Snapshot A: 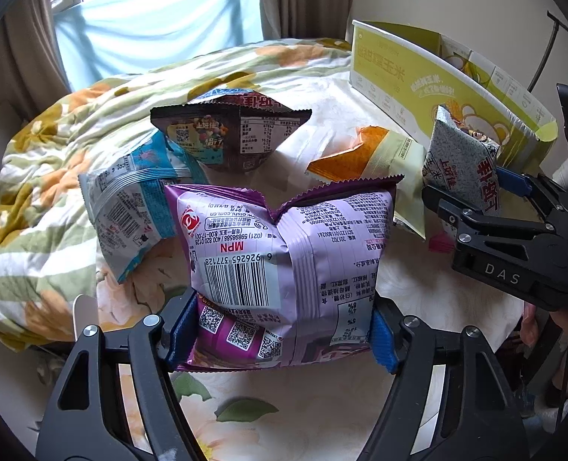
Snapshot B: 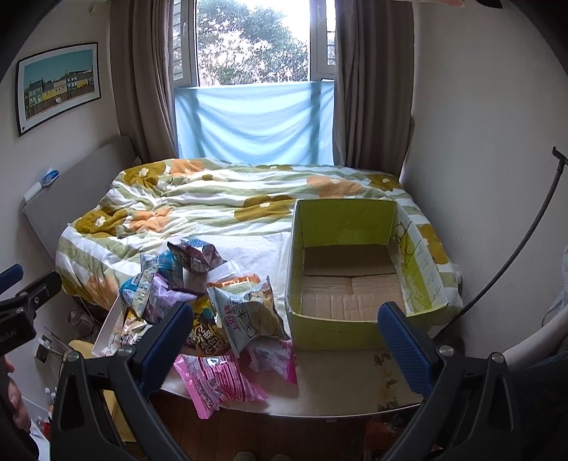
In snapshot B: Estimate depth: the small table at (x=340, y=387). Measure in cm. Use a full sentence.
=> The distance between the lens and the small table at (x=340, y=387) is 28.8 centimeters.
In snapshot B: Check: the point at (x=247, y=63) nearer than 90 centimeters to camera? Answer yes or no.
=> No
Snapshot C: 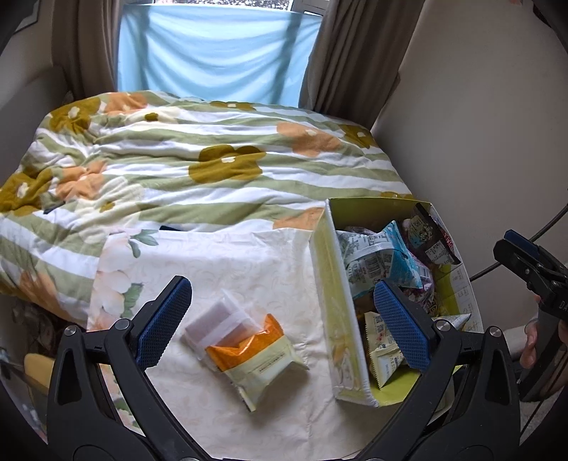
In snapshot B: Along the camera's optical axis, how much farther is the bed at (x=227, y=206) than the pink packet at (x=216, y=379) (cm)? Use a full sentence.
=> The bed at (x=227, y=206) sits deeper in the scene than the pink packet at (x=216, y=379), by 79.5 centimeters.
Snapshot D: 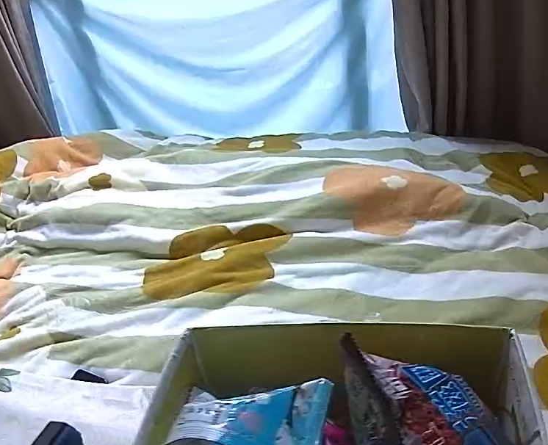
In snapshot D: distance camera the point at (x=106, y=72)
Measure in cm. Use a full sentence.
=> The point at (x=106, y=72) sits 148.5 centimeters from the camera.
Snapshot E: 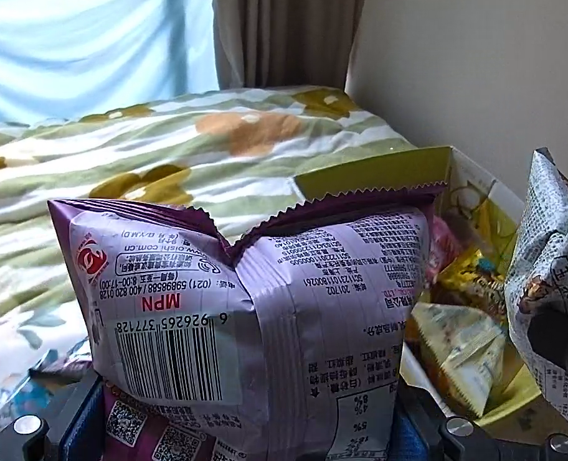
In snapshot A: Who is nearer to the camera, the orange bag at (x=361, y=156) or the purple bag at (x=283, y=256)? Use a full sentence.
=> Of the two, the orange bag at (x=361, y=156) and the purple bag at (x=283, y=256), the one nearest the camera is the purple bag.
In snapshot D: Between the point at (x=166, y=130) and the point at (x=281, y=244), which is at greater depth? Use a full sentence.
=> Of the point at (x=166, y=130) and the point at (x=281, y=244), the more remote from the camera is the point at (x=166, y=130).
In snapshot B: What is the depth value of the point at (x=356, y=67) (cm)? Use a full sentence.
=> The distance from the camera to the point at (x=356, y=67) is 99.0 centimeters.
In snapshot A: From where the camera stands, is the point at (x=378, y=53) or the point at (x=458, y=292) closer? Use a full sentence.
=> Of the point at (x=378, y=53) and the point at (x=458, y=292), the shallower in depth is the point at (x=458, y=292).
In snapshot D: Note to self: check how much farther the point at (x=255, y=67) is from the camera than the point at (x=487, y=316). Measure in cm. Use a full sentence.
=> Subtracting the depth of the point at (x=487, y=316) from that of the point at (x=255, y=67) gives 76.4 centimeters.
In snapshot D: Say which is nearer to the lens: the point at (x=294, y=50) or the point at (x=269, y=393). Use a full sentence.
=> Comparing the point at (x=294, y=50) with the point at (x=269, y=393), the nearer to the camera is the point at (x=269, y=393).
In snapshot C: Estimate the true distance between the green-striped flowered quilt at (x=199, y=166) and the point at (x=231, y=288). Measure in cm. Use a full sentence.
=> The segment joining the green-striped flowered quilt at (x=199, y=166) and the point at (x=231, y=288) has a length of 55.7 centimeters.
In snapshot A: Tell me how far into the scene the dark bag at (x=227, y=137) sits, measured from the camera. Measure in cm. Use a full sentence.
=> The dark bag at (x=227, y=137) sits 16.8 centimeters from the camera.
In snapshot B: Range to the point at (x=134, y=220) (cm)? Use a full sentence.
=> The point at (x=134, y=220) is at a depth of 94.2 centimeters.
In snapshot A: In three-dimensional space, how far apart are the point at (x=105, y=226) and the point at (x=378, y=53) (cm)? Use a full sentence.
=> The point at (x=378, y=53) lies at a distance from the point at (x=105, y=226) of about 38.0 centimeters.
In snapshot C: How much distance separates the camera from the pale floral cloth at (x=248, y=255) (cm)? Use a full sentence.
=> From where the picture was taken, the pale floral cloth at (x=248, y=255) is about 38.8 centimeters away.
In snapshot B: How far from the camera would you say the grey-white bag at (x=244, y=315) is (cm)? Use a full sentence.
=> The depth of the grey-white bag at (x=244, y=315) is 30.9 centimeters.
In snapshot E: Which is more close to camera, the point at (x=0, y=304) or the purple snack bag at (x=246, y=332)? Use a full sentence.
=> When the point at (x=0, y=304) and the purple snack bag at (x=246, y=332) are compared by distance to the camera, the closer is the purple snack bag at (x=246, y=332).
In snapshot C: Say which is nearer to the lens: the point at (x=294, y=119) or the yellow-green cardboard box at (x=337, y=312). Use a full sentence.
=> In the comparison between the point at (x=294, y=119) and the yellow-green cardboard box at (x=337, y=312), the closer to the camera is the yellow-green cardboard box at (x=337, y=312).
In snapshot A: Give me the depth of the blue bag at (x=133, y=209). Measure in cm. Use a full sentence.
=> Measured from the camera, the blue bag at (x=133, y=209) is 14.8 centimeters away.
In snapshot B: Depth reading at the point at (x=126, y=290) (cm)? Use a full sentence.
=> The camera depth at the point at (x=126, y=290) is 34.7 centimeters.
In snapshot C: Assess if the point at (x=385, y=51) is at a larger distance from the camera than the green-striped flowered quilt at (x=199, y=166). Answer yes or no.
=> Yes
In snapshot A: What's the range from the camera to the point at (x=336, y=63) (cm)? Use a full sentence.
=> Relative to the camera, the point at (x=336, y=63) sits at a depth of 78.7 centimeters.
